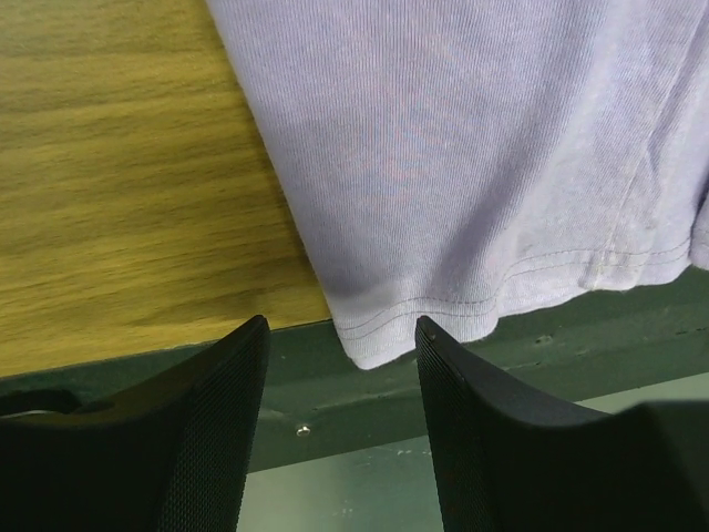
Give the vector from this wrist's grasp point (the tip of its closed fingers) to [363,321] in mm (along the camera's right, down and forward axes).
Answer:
(8, 2, 11)

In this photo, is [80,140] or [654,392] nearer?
[80,140]

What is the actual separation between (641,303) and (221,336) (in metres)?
0.195

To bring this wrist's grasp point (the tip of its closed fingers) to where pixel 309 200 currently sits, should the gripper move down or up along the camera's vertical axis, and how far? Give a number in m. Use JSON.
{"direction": "up", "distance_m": 0.036}

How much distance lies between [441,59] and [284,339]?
0.373 feet

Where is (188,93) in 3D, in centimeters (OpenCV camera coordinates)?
(-3.8, -4.0, 9.6)

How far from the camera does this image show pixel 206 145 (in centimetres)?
10.6

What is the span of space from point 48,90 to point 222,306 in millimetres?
79

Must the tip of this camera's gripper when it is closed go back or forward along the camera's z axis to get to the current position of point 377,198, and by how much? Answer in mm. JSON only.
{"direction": "back", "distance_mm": 24}

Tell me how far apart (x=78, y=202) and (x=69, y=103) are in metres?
0.027

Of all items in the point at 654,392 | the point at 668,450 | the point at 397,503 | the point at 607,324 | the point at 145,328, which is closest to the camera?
the point at 668,450

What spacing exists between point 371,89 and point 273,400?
5.83 inches

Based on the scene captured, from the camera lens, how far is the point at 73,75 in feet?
0.292

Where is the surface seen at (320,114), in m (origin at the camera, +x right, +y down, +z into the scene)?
(-0.009, -0.038, 0.104)

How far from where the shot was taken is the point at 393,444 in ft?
0.881

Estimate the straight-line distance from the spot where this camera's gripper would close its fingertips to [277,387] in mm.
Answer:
64

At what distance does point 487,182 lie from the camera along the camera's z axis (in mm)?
129

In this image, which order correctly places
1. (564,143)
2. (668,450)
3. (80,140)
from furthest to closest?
(564,143) → (80,140) → (668,450)

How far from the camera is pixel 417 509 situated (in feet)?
1.273

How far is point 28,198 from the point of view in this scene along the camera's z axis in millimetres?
106

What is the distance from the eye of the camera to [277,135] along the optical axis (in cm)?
10.6

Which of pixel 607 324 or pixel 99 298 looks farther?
pixel 607 324

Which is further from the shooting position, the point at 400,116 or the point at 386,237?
the point at 386,237

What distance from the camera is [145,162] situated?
0.347 feet

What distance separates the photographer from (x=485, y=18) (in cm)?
9.6

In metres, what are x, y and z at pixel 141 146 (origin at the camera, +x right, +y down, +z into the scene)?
(-0.052, -0.030, 0.103)

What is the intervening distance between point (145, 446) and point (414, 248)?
9.8cm
